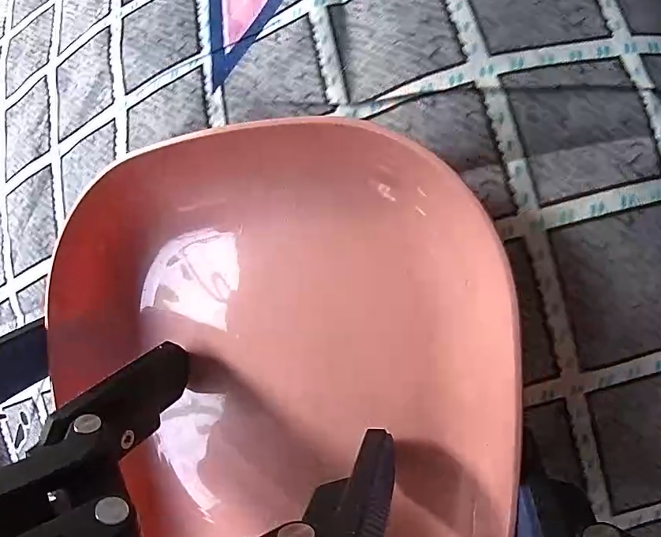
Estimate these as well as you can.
**The spot at pixel (523, 162) is how far from the camera?**
13.8 cm

**The spot at pixel (348, 520) is how far from the camera?**
8.1 cm

**The spot at pixel (67, 416) is how far from the camera?**
10.1 cm

**The spot at pixel (57, 352) is how far from the camera?**
14.3 cm

**The spot at pixel (80, 163) is how far from the camera?**
20.6 cm

**The spot at pixel (539, 201) is how far from the camera?**
13.6 cm

